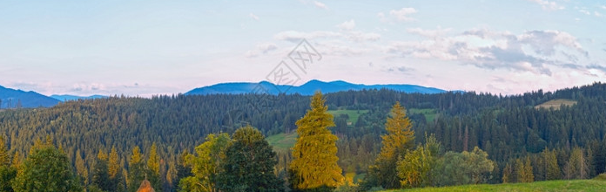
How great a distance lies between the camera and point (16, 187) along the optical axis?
5311 cm

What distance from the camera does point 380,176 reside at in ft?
245

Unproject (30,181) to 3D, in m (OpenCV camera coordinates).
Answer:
(-30.90, 9.79, 52.58)

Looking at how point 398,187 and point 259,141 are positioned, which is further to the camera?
point 398,187

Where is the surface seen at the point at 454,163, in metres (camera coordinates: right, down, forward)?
(21.00, 9.40, 68.18)

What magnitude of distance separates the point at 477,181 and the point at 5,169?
2643 inches

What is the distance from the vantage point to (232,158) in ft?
172

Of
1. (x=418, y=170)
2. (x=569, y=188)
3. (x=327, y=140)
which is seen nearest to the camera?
(x=569, y=188)

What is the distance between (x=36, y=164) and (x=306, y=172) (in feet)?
102

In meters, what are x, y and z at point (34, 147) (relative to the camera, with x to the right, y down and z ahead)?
(-33.55, 6.52, 57.81)

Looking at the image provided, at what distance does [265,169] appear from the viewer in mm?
53126

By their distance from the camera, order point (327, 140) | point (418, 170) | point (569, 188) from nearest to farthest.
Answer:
1. point (569, 188)
2. point (327, 140)
3. point (418, 170)

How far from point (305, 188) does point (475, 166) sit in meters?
30.8

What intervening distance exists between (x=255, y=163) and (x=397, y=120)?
29.4 metres

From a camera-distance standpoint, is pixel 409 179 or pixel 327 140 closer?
pixel 327 140

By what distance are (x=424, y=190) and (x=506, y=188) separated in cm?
588

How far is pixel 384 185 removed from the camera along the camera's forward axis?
7486cm

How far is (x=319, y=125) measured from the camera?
172ft

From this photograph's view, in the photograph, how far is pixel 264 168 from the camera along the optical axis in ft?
174

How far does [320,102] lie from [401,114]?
81.5ft

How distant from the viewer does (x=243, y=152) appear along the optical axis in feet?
173

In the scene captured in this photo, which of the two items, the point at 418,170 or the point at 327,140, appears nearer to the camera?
the point at 327,140

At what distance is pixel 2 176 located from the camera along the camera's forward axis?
63264 mm
